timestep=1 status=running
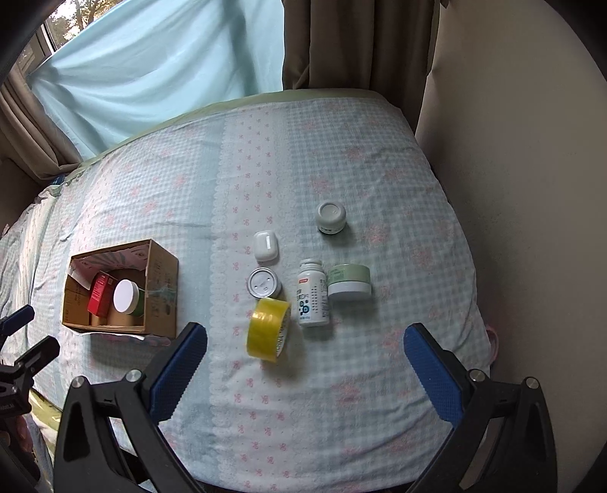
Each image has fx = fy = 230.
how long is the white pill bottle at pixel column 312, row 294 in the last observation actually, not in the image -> Roughly 0.110 m at its longest.
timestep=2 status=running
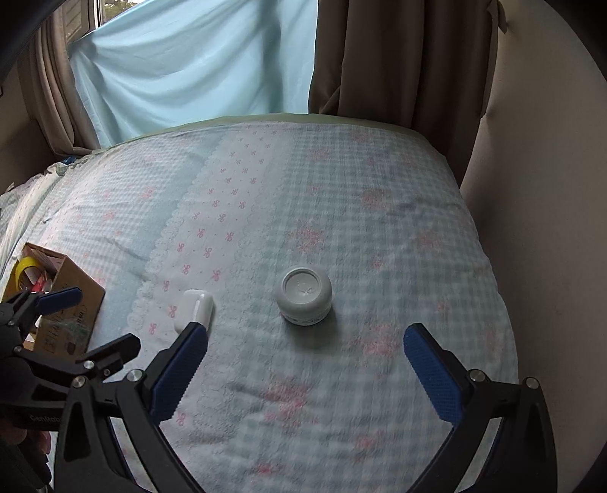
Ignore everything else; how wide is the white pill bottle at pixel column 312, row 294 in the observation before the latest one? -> Best guess: 0.049 m.
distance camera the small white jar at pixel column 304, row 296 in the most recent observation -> Around 0.211 m.
